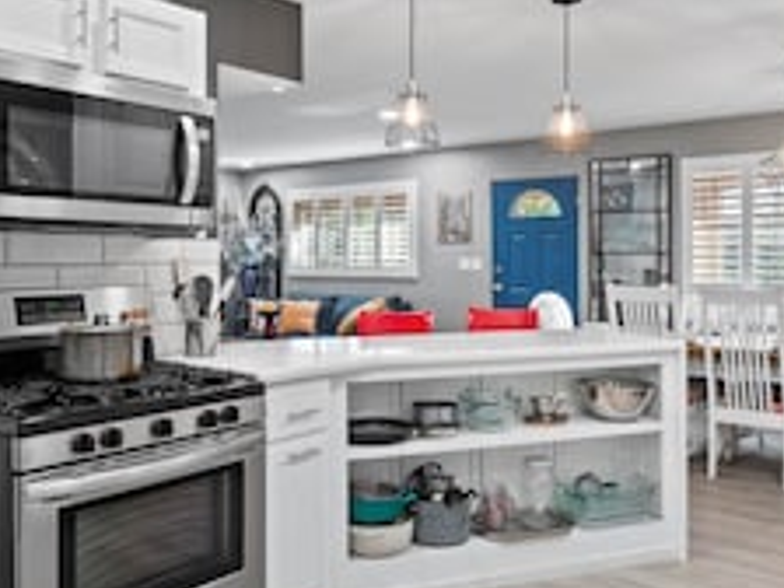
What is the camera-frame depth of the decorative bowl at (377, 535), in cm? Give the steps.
Edges: (348, 543), (413, 536)
Actual size across the line of sight ≈ 23.0 cm
Size in the image = √((413 - 348)² + (543 - 536)²) = 65 px
Focal length ≈ 880 px
Depth = focal length · actual size / size in the image = 880 · 23.0 / 65 = 311.4 cm
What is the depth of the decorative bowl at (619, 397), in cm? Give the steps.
Edges: (584, 399), (655, 399)
Actual size across the line of sight ≈ 28.3 cm
Size in the image = 655 - 584 = 71 px
Depth = focal length · actual size / size in the image = 880 · 28.3 / 71 = 350.8 cm
